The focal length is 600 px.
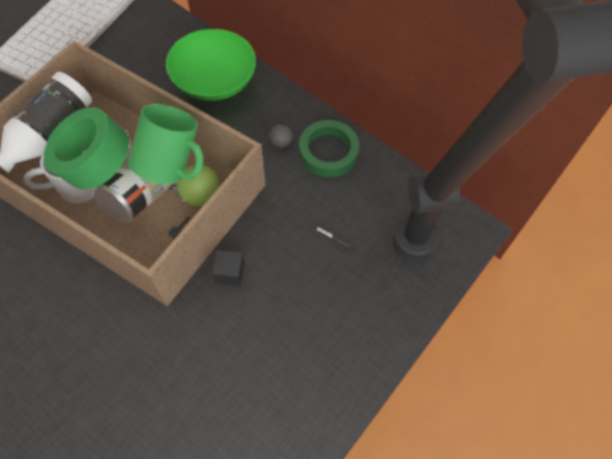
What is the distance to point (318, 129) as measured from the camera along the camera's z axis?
105.5cm

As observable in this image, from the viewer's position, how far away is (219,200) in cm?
89.4

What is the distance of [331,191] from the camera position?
102.4 centimetres

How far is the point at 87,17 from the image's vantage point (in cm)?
117.8

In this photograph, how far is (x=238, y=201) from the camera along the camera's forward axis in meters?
0.960

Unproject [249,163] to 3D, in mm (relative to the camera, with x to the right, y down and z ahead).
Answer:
(-87, -102, 919)

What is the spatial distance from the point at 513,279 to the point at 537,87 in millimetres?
1251

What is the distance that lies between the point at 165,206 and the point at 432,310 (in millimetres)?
469

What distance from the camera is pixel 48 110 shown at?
3.092 feet

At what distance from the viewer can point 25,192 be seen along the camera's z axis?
881 millimetres

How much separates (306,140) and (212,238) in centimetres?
24.6

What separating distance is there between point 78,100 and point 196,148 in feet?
0.818

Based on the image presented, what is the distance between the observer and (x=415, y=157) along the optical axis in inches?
62.24

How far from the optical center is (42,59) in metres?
1.129

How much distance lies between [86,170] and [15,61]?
1.323 feet

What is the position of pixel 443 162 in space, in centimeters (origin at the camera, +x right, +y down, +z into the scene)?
(16.6, -8.1, 70.7)

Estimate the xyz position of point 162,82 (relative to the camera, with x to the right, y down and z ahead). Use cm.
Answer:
(-26.8, -27.6, 112.9)
